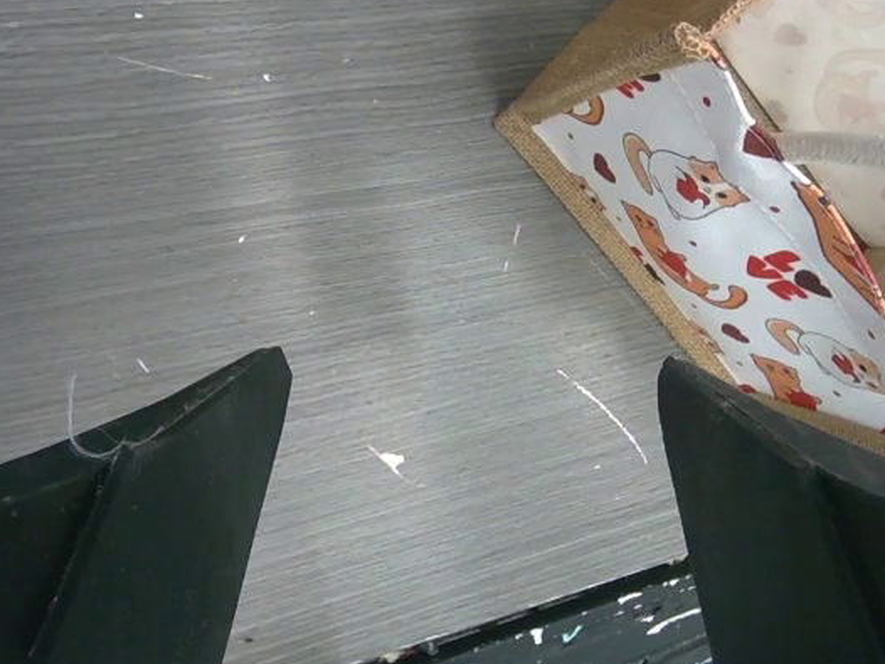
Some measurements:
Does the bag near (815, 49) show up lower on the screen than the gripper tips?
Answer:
No.
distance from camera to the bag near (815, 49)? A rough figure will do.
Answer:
0.32m.
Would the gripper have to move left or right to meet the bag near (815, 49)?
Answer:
Right.
